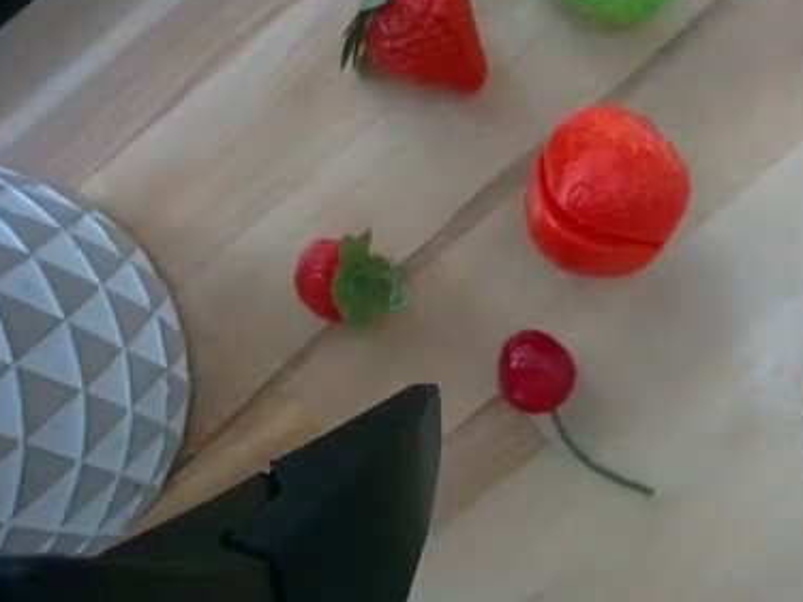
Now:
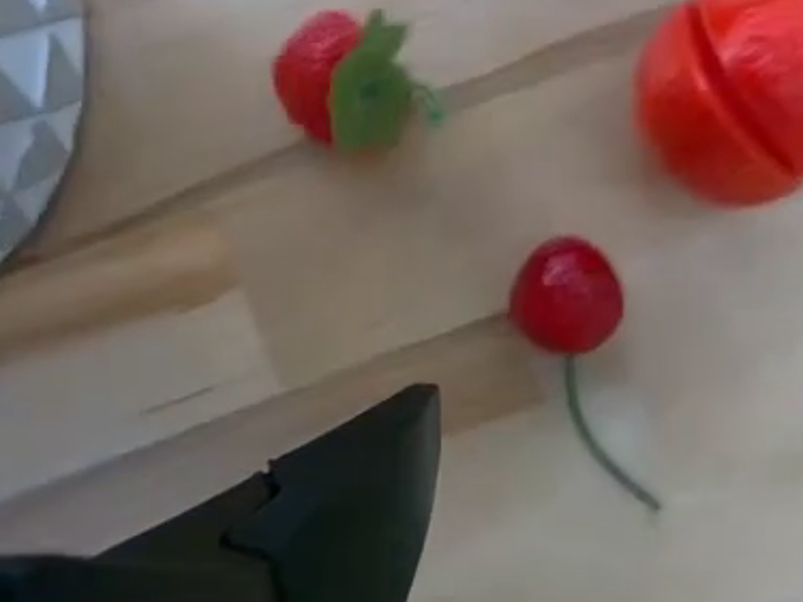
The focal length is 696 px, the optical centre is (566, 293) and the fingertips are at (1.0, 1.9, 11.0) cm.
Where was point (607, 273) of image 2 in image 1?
[556, 347]
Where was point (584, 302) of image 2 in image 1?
[545, 372]
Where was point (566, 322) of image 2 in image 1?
[538, 390]
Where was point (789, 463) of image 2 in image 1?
[741, 433]
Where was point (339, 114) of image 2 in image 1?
[343, 303]
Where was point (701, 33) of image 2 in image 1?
[546, 188]
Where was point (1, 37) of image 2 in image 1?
[135, 336]
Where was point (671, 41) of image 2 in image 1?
[534, 193]
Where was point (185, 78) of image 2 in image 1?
[242, 308]
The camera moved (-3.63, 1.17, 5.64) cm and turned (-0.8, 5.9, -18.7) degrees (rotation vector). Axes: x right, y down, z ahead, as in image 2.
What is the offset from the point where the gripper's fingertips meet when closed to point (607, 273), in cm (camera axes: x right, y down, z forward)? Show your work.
Match in image 1: (556, 347)
Lens distortion: small
With the camera's turn undone = (556, 347) rotated by (0.8, -5.9, 18.7) degrees = (470, 320)
Shift in x = 470 - 607 = -137 px
Pixels from centre = 470 - 566 = -96 px
Depth = (focal length * move right - pixels from centre * move ahead) / shift = (696 * (-3.63) - (-96) * 5.64) / (-137) = (-2526.48 - (-541.44)) / (-137) = -1985.04 / (-137) = 14.5 cm
Right of the camera = (x - centre x) * depth / focal length = (607 - 566) * 14.5 / 696 = 0.9 cm
Down from the camera = (y - centre y) * depth / focal length = (273 - 293) * 14.5 / 696 = -0.4 cm
From the fingertips = (right, down, depth) - fingertips = (0.9, -0.4, 14.5) - (1.0, 1.9, 11.0) = (-0.1, -2.3, 3.5) cm
Between the fingers? no
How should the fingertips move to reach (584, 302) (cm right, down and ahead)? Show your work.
Match in image 1: (545, 372)
Lens distortion: small
With the camera's turn undone = (545, 372) rotated by (0.8, -5.9, 18.7) degrees = (451, 340)
Shift in x = 451 - 584 = -133 px
Pixels from centre = 451 - 566 = -115 px
Depth = (focal length * move right - pixels from centre * move ahead) / shift = (696 * (-3.63) - (-115) * 5.64) / (-133) = (-2526.48 - (-648.6)) / (-133) = -1877.88 / (-133) = 14.1 cm
Right of the camera = (x - centre x) * depth / focal length = (584 - 566) * 14.1 / 696 = 0.4 cm
Down from the camera = (y - centre y) * depth / focal length = (302 - 293) * 14.1 / 696 = 0.2 cm
From the fingertips = (right, down, depth) - fingertips = (0.4, 0.2, 14.1) - (1.0, 1.9, 11.0) = (-0.6, -1.7, 3.1) cm
Between the fingers? no
